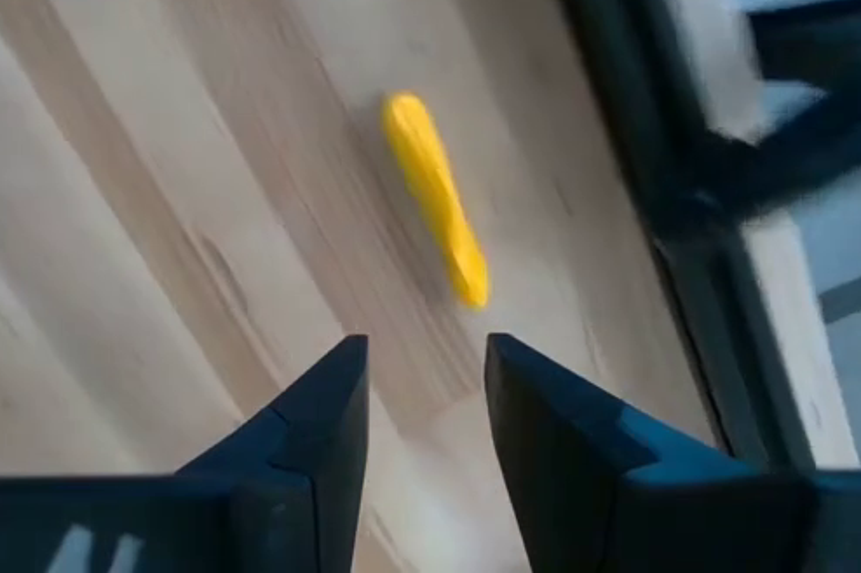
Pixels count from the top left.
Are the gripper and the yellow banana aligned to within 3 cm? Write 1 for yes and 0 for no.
1
